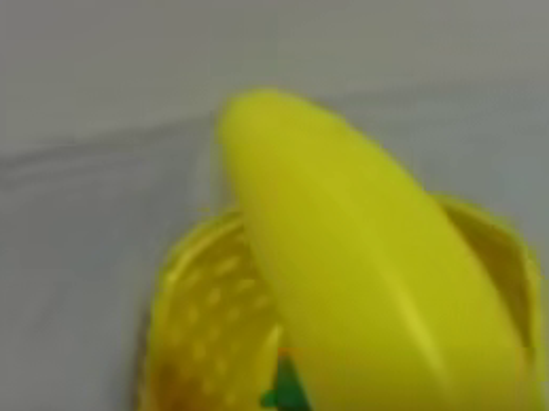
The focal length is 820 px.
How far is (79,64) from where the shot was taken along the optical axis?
54.3 centimetres

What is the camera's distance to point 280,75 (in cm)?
55.6

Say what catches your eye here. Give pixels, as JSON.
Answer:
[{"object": "yellow banana", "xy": [403, 403]}]

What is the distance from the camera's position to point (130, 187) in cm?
57.8

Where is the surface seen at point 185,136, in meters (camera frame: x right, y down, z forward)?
(-0.065, -0.050, 0.589)

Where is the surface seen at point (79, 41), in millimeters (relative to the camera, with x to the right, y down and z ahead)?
(-131, -108, 526)

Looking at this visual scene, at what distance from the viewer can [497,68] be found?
1.774 ft

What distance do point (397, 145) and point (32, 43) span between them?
0.26 meters

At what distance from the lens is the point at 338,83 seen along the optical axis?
22.11 inches

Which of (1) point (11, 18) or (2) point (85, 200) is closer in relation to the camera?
(1) point (11, 18)

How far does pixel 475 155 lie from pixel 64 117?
0.971 ft

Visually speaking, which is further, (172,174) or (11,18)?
(172,174)

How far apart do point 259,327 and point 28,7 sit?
24.8 cm

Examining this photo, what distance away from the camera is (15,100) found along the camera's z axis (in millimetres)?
572

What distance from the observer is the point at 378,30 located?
51.7cm

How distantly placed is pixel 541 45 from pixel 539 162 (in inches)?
3.14

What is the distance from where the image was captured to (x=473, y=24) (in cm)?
50.7
